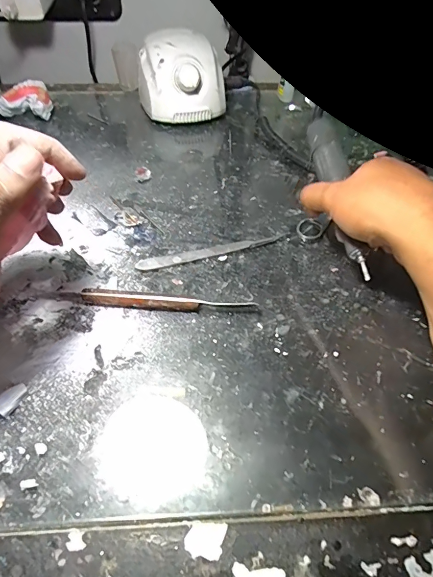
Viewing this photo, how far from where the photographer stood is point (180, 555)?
0.189 meters

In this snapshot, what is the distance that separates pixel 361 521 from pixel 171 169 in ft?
1.184

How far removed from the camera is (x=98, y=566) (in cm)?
18.6

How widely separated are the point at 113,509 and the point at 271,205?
29.1 cm

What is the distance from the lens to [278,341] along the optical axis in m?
0.275

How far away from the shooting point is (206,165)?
43.1 centimetres

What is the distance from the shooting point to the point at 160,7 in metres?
0.603

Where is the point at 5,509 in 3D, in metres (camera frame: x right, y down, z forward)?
(-0.111, 0.116, 0.200)

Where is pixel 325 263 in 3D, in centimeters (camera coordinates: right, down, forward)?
(9.4, -2.1, 32.8)

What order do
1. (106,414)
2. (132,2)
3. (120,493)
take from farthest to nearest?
(132,2)
(106,414)
(120,493)

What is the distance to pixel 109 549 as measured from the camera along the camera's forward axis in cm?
19.1

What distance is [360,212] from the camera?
0.255 m

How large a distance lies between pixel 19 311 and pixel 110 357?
8.4 cm

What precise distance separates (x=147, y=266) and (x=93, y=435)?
14.2 centimetres

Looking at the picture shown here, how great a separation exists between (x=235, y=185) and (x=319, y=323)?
0.189 meters

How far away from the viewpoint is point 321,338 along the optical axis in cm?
27.7

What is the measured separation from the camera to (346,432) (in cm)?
23.3

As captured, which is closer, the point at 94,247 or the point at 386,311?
the point at 386,311

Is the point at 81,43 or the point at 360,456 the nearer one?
the point at 360,456

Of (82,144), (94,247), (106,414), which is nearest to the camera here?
(106,414)

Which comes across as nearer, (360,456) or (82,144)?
(360,456)

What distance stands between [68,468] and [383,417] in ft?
0.625

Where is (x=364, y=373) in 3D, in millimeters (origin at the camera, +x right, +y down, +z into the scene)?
(100, 57, 257)
